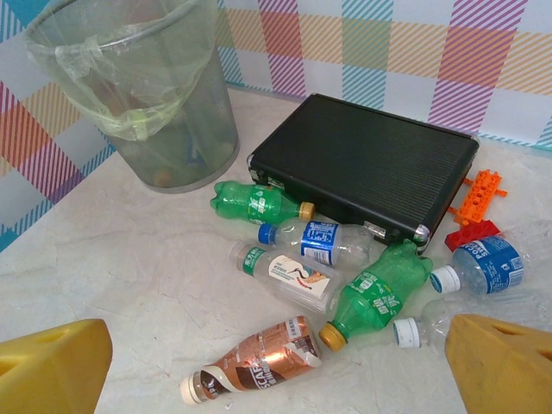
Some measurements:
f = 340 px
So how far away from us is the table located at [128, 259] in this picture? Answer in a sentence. The depth is 548 mm.
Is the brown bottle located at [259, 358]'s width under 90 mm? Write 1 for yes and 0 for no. 1
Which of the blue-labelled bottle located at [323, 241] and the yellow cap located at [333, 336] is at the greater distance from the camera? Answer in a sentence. It's the blue-labelled bottle.
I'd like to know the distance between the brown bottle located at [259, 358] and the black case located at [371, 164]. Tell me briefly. About 308 mm apart.
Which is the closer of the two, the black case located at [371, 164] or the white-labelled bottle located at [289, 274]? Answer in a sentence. That's the white-labelled bottle.
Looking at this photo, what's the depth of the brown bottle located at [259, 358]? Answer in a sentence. Its depth is about 364 mm.
